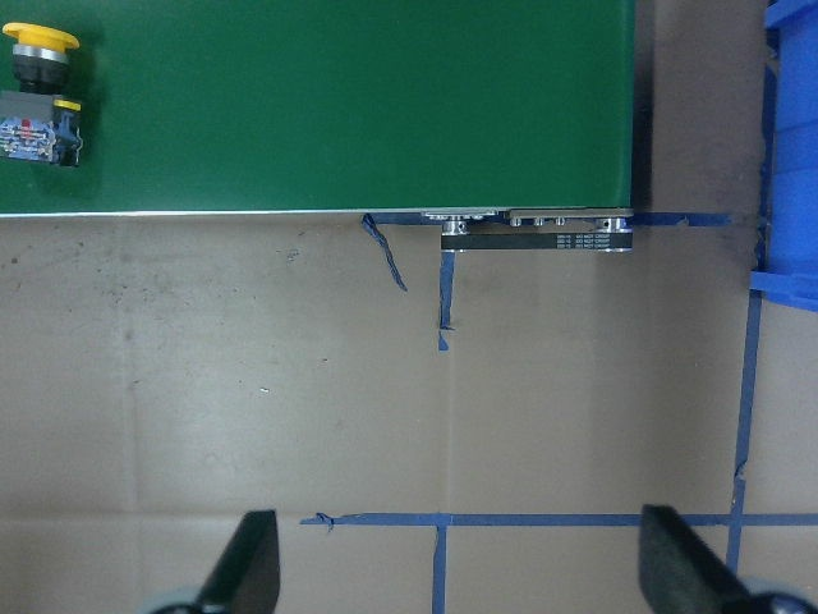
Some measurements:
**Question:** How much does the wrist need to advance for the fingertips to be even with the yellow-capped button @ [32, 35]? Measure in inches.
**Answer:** 8.3 in along the approach axis.

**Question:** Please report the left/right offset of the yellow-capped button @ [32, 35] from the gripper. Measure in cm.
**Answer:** For the yellow-capped button @ [32, 35]: 23.9 cm to the left.

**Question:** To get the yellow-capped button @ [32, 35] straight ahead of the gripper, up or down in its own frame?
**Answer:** In the end effector's frame, the vertical direction toward the yellow-capped button @ [32, 35] is up.

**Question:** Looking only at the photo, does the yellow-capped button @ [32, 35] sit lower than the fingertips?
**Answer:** No.

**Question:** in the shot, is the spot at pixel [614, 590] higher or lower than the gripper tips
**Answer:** The spot at pixel [614, 590] is lower in the shot.

